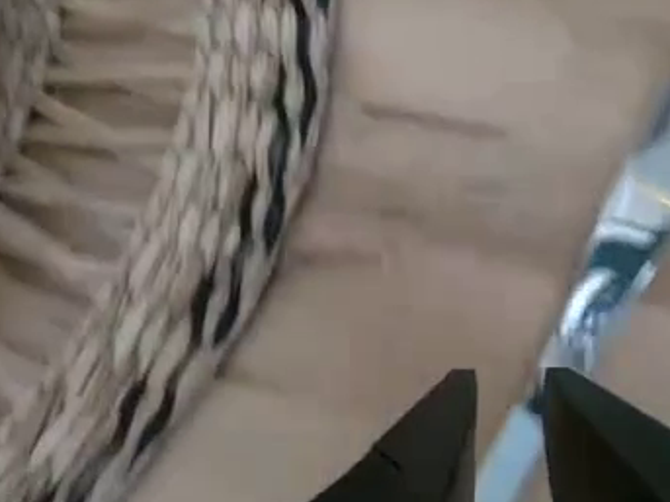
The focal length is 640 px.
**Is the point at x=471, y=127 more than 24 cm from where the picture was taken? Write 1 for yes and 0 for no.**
0

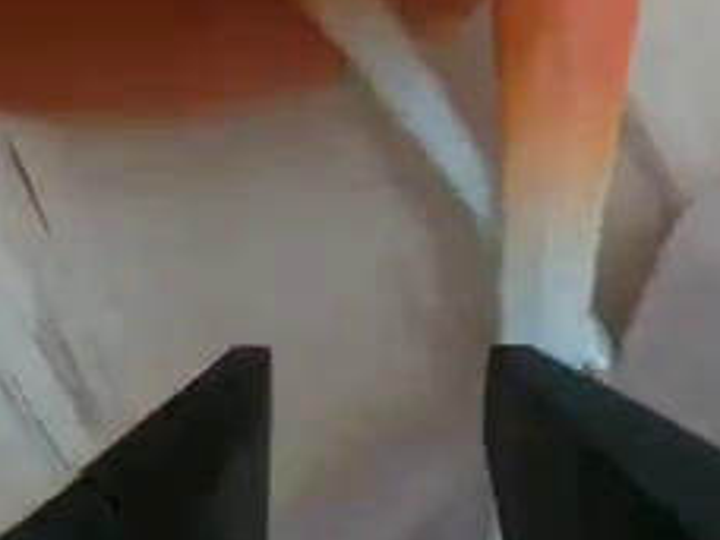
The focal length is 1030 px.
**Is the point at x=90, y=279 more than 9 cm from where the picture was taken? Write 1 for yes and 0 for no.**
1

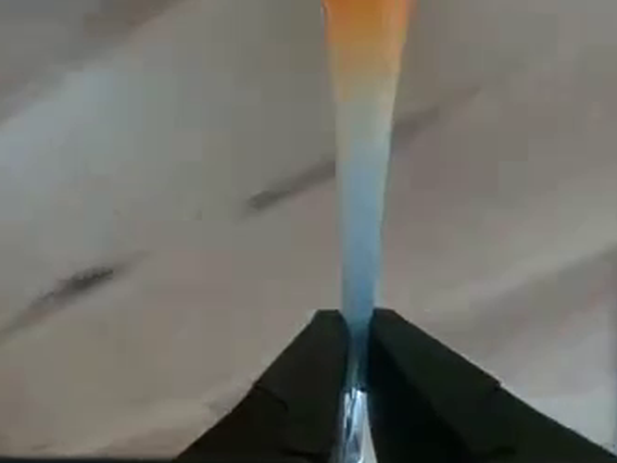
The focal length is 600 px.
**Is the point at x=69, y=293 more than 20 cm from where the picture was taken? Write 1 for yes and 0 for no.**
0

